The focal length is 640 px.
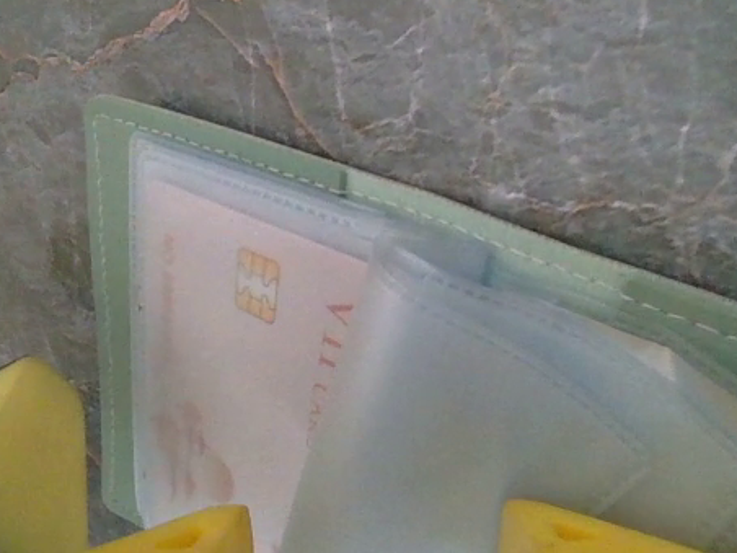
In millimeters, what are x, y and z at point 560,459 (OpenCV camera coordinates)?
(26, 24, 84)

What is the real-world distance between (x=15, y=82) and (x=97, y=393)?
0.080 m

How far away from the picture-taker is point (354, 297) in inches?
3.73

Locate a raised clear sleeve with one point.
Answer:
(462, 444)

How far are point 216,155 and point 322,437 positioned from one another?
5.2 cm

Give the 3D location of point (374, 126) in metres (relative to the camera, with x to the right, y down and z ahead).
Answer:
(0.001, -0.023, 0.097)

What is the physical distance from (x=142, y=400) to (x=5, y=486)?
0.154 feet

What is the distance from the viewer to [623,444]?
79mm

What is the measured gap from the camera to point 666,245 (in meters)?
0.077

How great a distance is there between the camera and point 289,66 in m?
0.103

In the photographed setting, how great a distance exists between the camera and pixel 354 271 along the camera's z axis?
9.4 centimetres

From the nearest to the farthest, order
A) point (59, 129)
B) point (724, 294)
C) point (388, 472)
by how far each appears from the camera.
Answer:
1. point (724, 294)
2. point (388, 472)
3. point (59, 129)

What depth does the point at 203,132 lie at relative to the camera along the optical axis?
0.379ft

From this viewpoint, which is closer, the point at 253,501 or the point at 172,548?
the point at 172,548

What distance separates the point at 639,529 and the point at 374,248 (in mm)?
51

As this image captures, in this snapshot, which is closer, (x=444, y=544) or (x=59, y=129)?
(x=444, y=544)

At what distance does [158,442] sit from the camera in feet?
0.446

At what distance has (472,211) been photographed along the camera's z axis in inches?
3.47
